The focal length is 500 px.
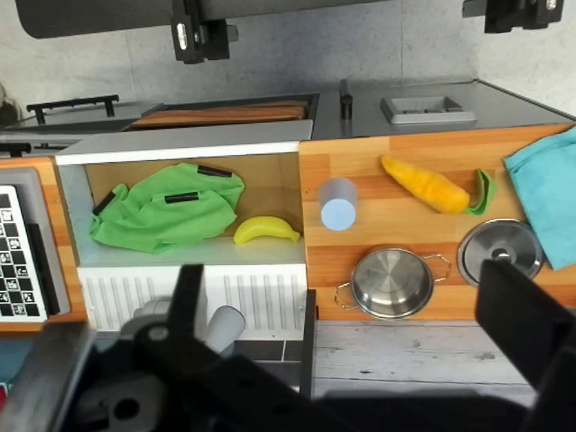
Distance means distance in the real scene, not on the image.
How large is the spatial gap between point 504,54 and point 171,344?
1.146 meters

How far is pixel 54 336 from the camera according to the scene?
106 mm

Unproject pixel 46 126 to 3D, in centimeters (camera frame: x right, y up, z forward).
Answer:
(-51.3, 19.1, 104.7)

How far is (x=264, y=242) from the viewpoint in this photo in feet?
2.442

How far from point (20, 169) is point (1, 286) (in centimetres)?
16.8

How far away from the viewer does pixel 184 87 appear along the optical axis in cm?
118.8

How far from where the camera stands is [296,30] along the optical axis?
111.0 centimetres

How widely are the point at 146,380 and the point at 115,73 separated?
1.218 metres

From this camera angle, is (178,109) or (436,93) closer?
(436,93)

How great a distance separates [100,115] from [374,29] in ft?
2.008

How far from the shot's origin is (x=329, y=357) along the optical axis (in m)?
0.626

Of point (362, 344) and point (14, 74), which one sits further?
point (14, 74)

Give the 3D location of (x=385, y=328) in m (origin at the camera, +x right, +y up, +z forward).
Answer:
(0.126, -0.148, 0.668)

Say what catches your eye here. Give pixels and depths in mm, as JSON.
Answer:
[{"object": "green cloth", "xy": [168, 211], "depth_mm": 738}, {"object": "banana", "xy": [266, 229], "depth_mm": 746}, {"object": "lid", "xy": [500, 249], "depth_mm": 628}, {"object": "steel pot", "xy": [392, 283], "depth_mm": 659}, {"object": "yellow carrot", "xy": [428, 183], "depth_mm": 573}, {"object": "counter", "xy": [410, 229], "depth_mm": 634}]

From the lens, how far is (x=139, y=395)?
0.360 feet

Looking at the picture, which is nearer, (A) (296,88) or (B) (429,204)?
(B) (429,204)

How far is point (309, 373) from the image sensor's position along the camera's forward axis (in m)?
0.580

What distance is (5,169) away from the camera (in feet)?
2.213
